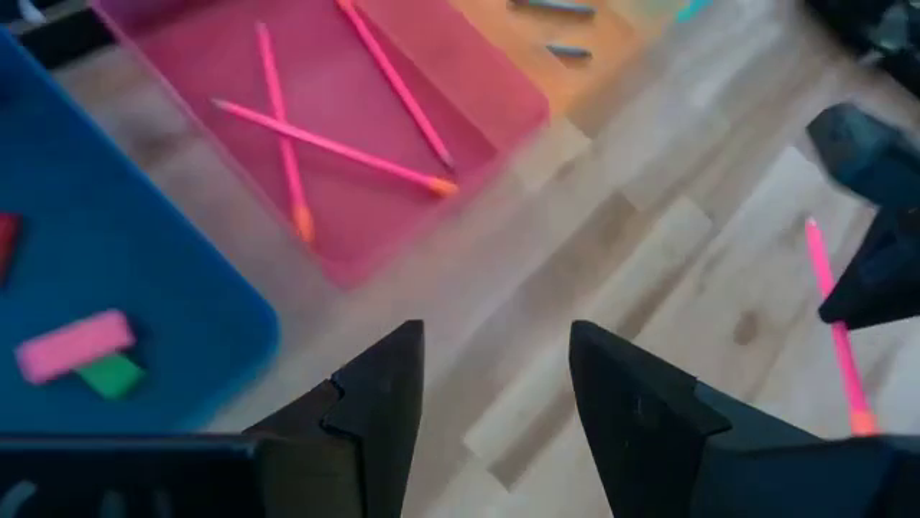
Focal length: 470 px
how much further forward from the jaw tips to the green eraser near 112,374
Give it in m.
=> 0.120 m more.
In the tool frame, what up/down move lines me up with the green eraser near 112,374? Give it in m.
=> It's 0.088 m down.
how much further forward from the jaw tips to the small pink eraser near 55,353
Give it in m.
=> 0.114 m more.
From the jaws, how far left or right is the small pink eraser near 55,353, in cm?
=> My estimate is 22.5 cm to the left.
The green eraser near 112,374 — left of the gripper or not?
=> yes
